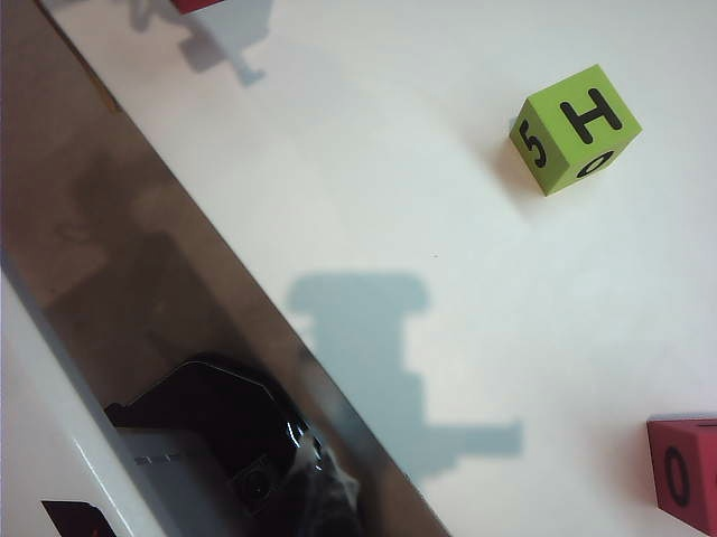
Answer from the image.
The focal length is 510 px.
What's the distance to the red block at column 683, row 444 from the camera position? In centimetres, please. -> The distance between the camera and the red block at column 683, row 444 comes out to 27.4 centimetres.
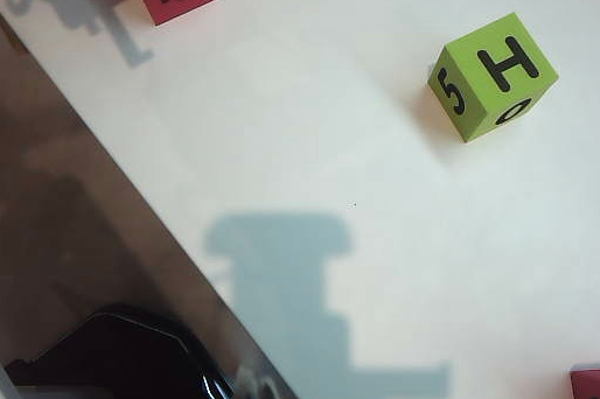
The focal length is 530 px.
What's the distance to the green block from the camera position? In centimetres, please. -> The distance between the camera and the green block comes out to 31.9 centimetres.
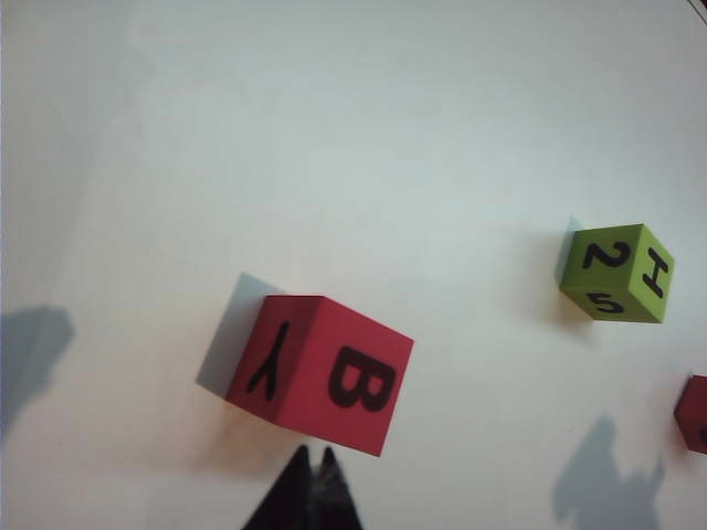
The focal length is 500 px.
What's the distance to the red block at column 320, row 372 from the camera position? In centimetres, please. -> The distance between the camera and the red block at column 320, row 372 comes out to 18.8 centimetres.
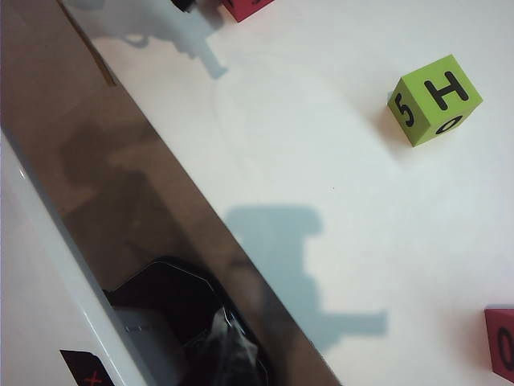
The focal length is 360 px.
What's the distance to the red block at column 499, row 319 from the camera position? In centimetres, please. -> The distance between the camera and the red block at column 499, row 319 comes out to 29.2 centimetres.
